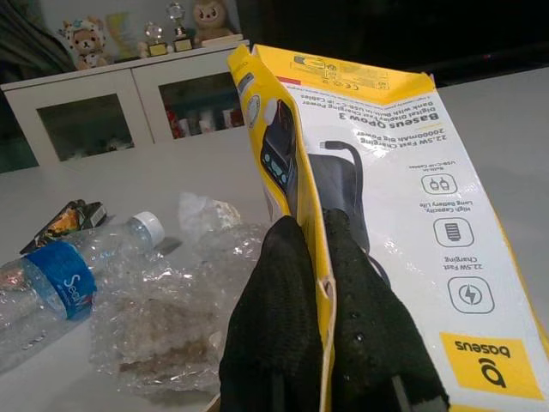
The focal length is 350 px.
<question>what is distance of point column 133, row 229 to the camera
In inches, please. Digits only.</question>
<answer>10.6</answer>
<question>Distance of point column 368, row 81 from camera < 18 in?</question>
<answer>yes</answer>
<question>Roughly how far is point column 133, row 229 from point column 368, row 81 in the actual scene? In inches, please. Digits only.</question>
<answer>7.8</answer>
